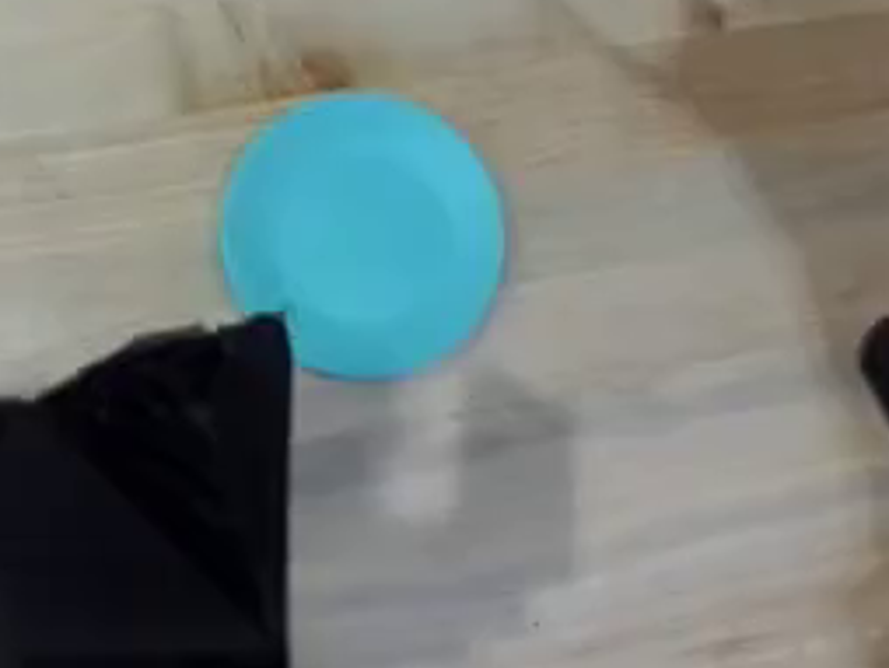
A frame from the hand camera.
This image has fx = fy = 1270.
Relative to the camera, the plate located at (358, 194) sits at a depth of 51.4 cm.
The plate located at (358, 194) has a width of 11.3 cm.
